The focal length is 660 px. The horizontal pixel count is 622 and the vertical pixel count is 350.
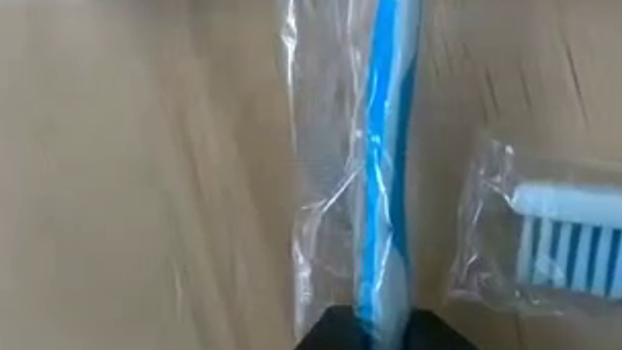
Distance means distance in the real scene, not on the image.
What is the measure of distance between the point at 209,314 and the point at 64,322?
26 mm

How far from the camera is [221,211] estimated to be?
10.8 cm

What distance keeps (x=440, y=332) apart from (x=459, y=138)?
1.17 inches

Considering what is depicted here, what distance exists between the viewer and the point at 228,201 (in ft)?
0.355

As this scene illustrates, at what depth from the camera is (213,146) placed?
110 mm

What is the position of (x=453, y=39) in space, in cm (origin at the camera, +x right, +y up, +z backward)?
(2.2, 2.1, -10.5)

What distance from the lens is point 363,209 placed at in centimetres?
10.2

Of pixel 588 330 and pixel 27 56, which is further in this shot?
pixel 27 56

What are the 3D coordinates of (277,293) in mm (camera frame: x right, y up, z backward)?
(-5, -19, -105)

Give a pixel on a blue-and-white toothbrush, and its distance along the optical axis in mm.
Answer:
[379,107], 99 mm

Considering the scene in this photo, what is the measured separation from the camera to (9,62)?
11.8 cm

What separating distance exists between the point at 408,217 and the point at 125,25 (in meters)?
0.057

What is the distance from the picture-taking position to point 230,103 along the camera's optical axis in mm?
110

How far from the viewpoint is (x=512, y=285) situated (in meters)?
0.097

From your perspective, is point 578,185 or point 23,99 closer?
point 578,185

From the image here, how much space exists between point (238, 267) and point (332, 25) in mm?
41

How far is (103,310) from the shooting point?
110mm

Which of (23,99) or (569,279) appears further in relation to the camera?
(23,99)
